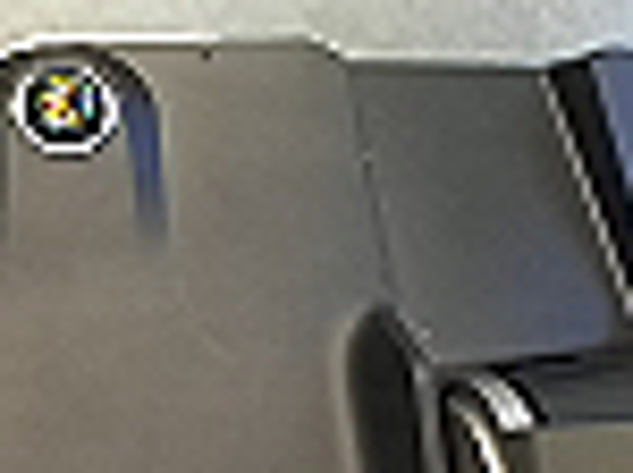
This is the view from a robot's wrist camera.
[INFO] camera range to the spot at x=173, y=418 (cm): 42.0
[INFO] the spot at x=578, y=63 minus the spot at x=97, y=206 depth (cm): 12.7
[INFO] true distance the spot at x=527, y=282 to the spot at x=485, y=240 (cm): 4.2
[INFO] the spot at x=173, y=418 to the spot at x=291, y=198 straight line (cm): 14.5
[INFO] viewer distance to the spot at x=299, y=105 (cm): 49.6
[INFO] the spot at x=291, y=198 depth (cm): 47.1
[INFO] the spot at x=485, y=240 distance to camera (cm): 52.8
[INFO] the spot at x=527, y=282 z-depth (cm): 52.0
